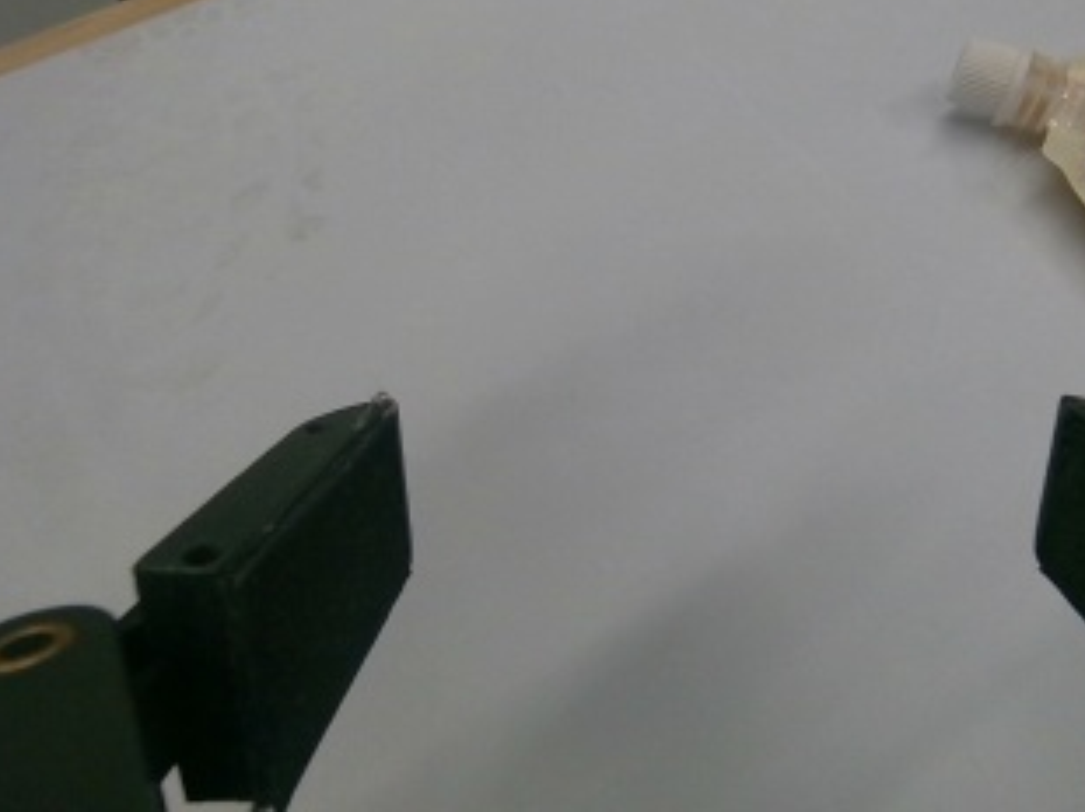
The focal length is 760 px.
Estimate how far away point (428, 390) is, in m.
0.187
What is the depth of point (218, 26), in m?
0.313
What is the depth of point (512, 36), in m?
0.278
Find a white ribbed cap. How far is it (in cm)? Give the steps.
Position in the image: (988, 85)
Opposite edges: (953, 72), (1024, 90)
Span in pixels = √((1024 - 953)² + (90 - 72)²) = 73 px
True span ≈ 1.9 cm
Distance = focal length · true span / span in pixels = 760 · 1.9 / 73 = 19.8 cm
